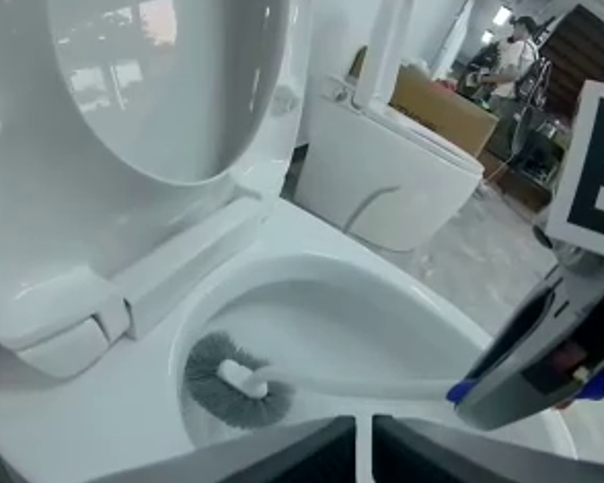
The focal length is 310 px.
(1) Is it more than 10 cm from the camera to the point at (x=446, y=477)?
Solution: no
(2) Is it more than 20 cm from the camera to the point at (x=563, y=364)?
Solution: no
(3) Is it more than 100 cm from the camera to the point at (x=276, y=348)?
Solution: no
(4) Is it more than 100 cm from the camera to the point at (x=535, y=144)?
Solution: yes
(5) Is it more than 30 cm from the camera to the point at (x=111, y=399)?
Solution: no
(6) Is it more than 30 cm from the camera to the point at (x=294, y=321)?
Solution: yes
